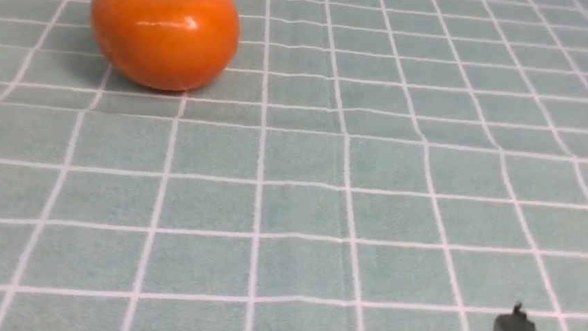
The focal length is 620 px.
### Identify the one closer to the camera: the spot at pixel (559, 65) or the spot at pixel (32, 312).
spot at pixel (32, 312)

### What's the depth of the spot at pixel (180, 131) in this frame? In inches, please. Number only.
14.3

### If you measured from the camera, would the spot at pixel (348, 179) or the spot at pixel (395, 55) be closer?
spot at pixel (348, 179)

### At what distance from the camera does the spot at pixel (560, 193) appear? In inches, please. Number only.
13.7

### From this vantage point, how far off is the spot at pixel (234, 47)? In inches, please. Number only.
15.4

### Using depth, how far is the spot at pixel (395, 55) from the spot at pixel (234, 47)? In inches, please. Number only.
5.3

